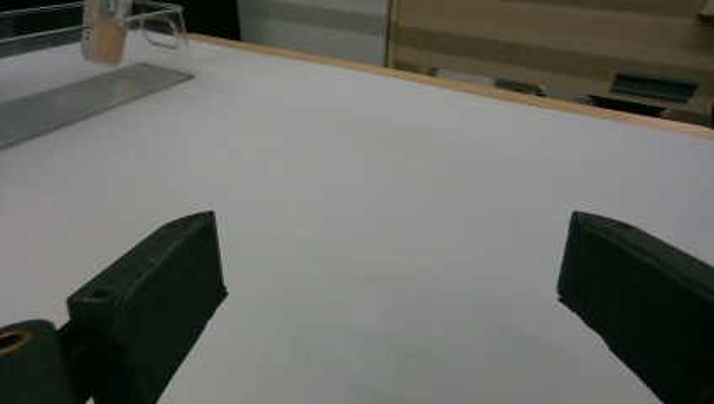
the tray at (85, 93) depth from viewpoint	367 mm
distance between pixel (570, 207) and the tray at (85, 93)	449 mm
line length pixel (170, 283) to pixel (686, 228)	287 mm
pixel (570, 207) z-depth	243 mm
